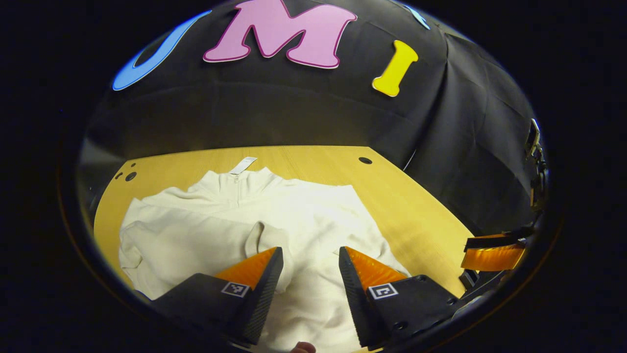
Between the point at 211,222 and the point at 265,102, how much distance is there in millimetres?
365

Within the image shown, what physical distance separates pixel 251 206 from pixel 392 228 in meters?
0.286

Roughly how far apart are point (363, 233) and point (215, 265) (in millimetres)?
235

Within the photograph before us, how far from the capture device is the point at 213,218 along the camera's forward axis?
0.231 meters

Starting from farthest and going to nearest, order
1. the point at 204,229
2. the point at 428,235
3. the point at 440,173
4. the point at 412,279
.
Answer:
the point at 440,173
the point at 428,235
the point at 204,229
the point at 412,279

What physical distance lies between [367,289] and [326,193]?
0.806ft

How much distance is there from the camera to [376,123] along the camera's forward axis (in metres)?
0.566

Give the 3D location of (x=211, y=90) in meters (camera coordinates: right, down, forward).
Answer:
(-0.270, -0.272, 0.291)

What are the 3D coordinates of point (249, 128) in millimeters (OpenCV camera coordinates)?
(-191, -179, 429)

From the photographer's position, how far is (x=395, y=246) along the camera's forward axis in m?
0.239

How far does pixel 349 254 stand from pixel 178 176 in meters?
0.428

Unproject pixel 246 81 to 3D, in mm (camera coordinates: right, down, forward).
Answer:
(-172, -293, 306)

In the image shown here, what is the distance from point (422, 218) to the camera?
33.9 cm

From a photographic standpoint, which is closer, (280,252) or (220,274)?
(220,274)

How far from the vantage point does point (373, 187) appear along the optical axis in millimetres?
417

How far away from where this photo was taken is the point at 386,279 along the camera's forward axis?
0.075 metres

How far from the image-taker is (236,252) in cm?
18.6

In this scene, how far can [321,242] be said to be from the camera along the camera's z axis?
0.698 ft

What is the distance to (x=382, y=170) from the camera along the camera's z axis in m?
0.533

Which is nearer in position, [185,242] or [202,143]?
[185,242]

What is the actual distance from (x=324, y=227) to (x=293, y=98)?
1.283 feet

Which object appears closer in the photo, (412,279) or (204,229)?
(412,279)

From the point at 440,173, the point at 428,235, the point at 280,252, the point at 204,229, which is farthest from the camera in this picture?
the point at 440,173
